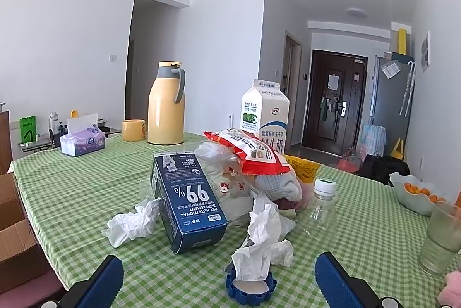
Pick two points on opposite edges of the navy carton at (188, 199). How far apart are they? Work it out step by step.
True size ≈ 13.8 cm
Endpoints: (173, 152), (203, 246)
Apparent size = √((203 - 173)² + (246 - 152)²) = 99 px
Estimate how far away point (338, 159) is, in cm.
420.7
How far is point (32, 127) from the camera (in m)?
1.85
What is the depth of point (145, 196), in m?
0.45
